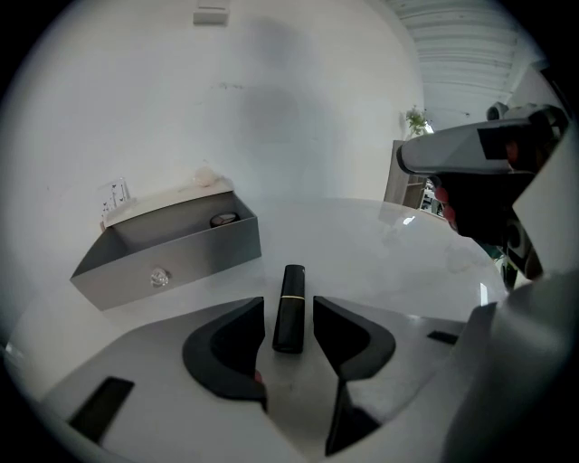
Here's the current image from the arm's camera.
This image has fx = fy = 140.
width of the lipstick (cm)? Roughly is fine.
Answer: approx. 2 centimetres
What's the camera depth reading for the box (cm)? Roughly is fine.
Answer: approx. 10 centimetres
